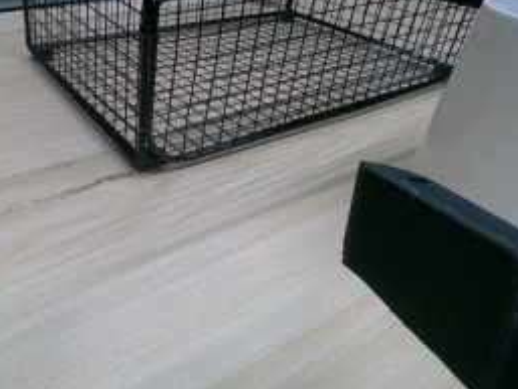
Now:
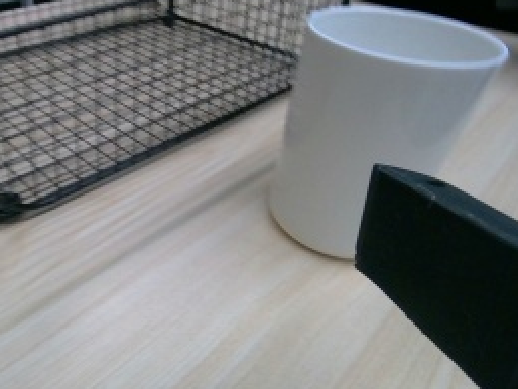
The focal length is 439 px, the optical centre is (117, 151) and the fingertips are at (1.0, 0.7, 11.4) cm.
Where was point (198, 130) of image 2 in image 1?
[328, 114]
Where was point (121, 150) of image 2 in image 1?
[257, 122]
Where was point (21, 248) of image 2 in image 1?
[166, 194]
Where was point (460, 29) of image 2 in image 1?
out of view
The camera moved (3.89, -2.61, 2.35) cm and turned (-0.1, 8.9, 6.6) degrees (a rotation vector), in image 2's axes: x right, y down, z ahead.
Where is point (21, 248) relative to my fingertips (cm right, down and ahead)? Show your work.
Same point in image 1: (166, 194)
Lens distortion: small
With the camera's turn undone = (166, 194) rotated by (0.1, -8.9, -6.6) degrees = (102, 191)
Shift in x = 102 - 21 = 81 px
Pixels from centre = 102 - 117 = -15 px
Depth = (focal length × move right - pixels from centre × move ahead) / shift = (439 × 3.89 - (-15) × 2.35) / 81 = (1707.71 - (-35.25)) / 81 = 1742.96 / 81 = 21.5 cm
Right of the camera = (x - centre x) × depth / focal length = (21 - 117) × 21.5 / 439 = -4.7 cm
Down from the camera = (y - centre y) × depth / focal length = (248 - 151) × 21.5 / 439 = 4.8 cm
Offset = (right, down, depth) - fingertips = (-4.7, 4.8, 21.5) - (1.0, 0.7, 11.4) = (-5.7, 4.1, 10.1) cm
Would the fingertips close on that exact spot? no
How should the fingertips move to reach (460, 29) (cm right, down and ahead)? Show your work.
Same point in image 1: out of view, so can't triangulate
Estimated depth ≈ 18.7 cm
Right of the camera ≈ 14.8 cm
Down from the camera ≈ -5.3 cm
Offset = (right, down, depth) - fingertips = (14.8, -5.3, 18.7) - (1.0, 0.7, 11.4) = (13.8, -6.0, 7.3) cm
Would the fingertips close on that exact spot? no
